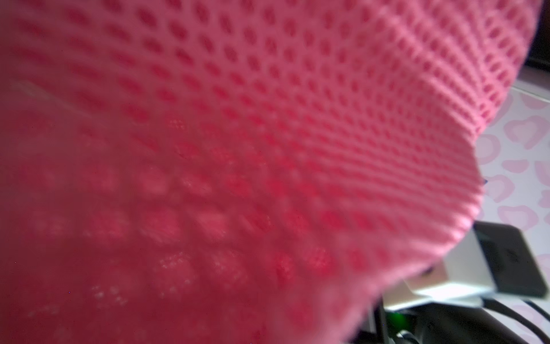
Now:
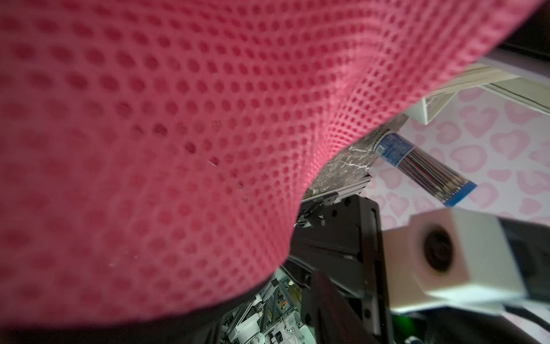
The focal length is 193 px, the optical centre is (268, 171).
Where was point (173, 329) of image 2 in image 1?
moved
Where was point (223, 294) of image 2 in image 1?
moved
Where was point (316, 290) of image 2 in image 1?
moved
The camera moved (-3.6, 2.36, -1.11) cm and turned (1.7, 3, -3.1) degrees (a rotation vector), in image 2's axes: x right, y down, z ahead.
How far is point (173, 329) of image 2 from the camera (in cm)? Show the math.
In image 1: it moved, so can't triangulate
Depth ~ 4.9 cm
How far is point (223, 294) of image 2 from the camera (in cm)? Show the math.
In image 1: it moved, so can't triangulate
Depth ~ 5.7 cm
